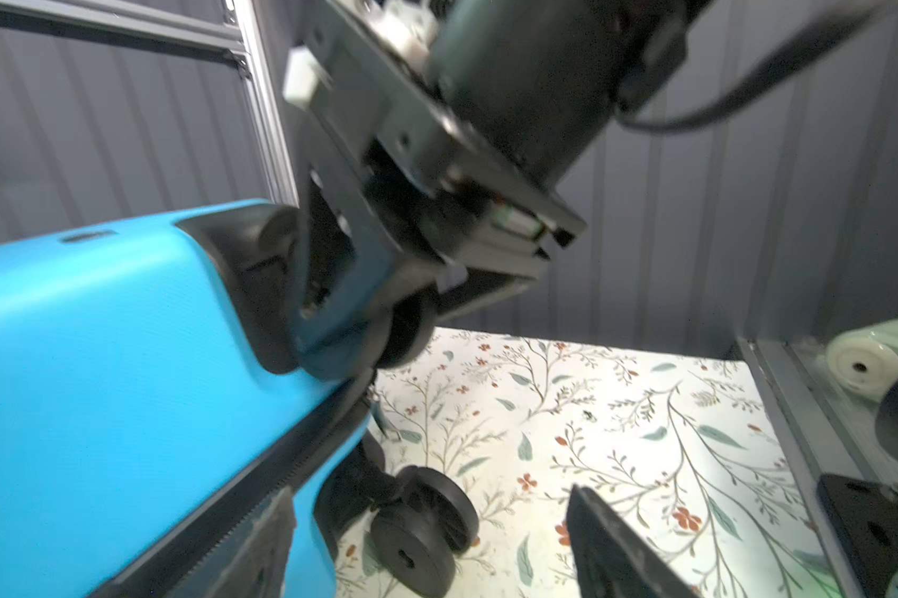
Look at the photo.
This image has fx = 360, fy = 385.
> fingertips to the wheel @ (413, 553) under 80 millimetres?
nope
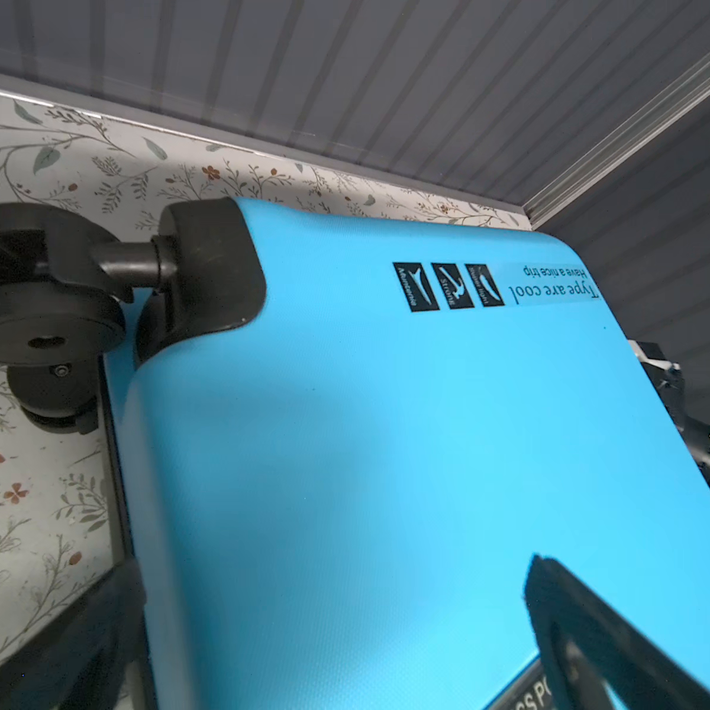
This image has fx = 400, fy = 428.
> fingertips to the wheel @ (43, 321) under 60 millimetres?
nope
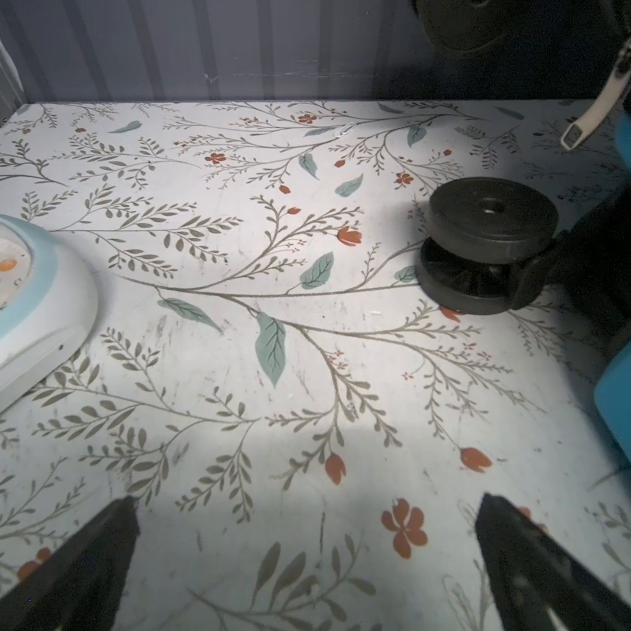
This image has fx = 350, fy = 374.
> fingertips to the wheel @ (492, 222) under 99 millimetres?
nope
